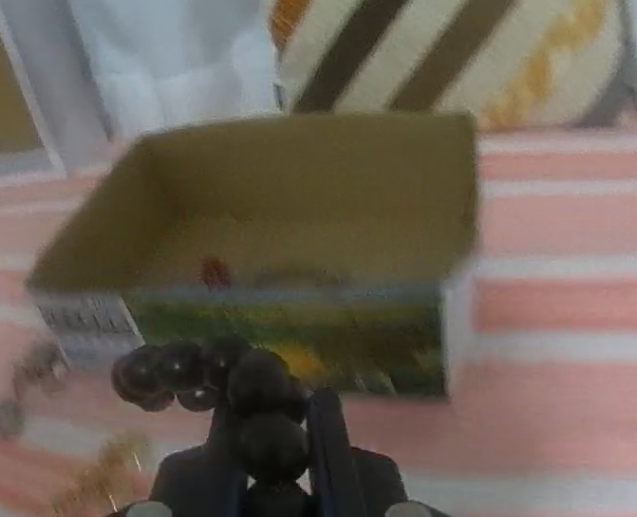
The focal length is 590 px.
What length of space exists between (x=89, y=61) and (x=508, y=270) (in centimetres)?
61.9

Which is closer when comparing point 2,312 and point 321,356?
point 321,356

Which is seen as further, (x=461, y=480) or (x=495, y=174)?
(x=495, y=174)

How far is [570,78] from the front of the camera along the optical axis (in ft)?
1.71

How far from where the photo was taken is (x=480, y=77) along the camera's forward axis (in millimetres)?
542

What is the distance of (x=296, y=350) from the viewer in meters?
0.32

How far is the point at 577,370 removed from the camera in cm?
31.8

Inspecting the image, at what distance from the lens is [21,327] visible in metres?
0.45

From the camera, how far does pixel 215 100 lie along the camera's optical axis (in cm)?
68.0

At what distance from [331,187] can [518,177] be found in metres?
0.17

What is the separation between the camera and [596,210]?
1.449 ft

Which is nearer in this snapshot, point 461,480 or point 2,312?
point 461,480

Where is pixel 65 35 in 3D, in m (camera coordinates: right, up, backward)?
(-0.329, 0.294, -0.673)

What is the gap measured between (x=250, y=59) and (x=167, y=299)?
44.0 cm

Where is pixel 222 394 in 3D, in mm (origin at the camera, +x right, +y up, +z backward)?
(-20, -29, -121)

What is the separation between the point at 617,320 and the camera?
1.120 ft

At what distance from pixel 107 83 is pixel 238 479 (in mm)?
761
